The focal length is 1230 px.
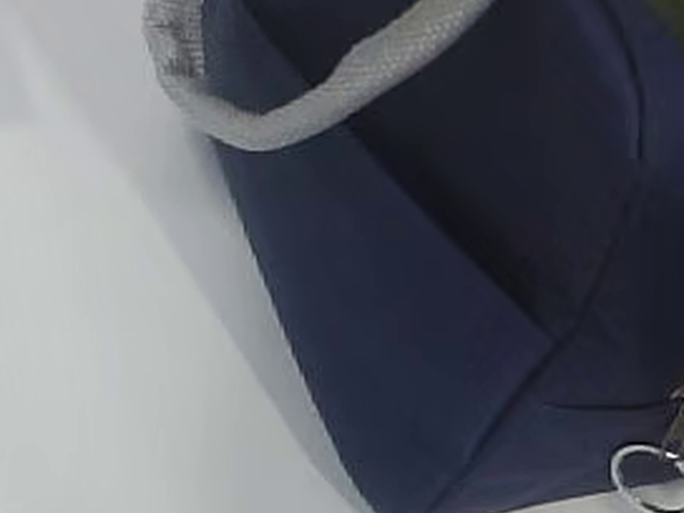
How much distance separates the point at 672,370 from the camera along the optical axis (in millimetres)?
325

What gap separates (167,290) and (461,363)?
136mm

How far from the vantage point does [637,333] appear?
0.307 metres

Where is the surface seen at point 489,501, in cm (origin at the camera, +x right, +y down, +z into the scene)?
(4.6, 7.7, 38.1)

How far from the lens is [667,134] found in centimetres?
26.2

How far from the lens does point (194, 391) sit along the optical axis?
41.7 centimetres

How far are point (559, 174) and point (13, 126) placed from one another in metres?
0.236

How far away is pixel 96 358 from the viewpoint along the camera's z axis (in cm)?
41.5

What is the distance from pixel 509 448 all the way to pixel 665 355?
5.5 cm

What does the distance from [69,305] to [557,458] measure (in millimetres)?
171

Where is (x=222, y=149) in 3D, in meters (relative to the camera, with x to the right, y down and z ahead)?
(-0.040, -0.036, 0.431)

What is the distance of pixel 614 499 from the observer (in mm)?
434

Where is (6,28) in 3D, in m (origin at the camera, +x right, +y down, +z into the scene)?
(-0.121, -0.082, 0.473)

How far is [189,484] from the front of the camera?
400 millimetres

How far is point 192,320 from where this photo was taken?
1.412 ft

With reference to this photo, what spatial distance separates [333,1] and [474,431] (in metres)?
0.124

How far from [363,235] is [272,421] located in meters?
0.093

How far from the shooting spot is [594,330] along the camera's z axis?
304mm
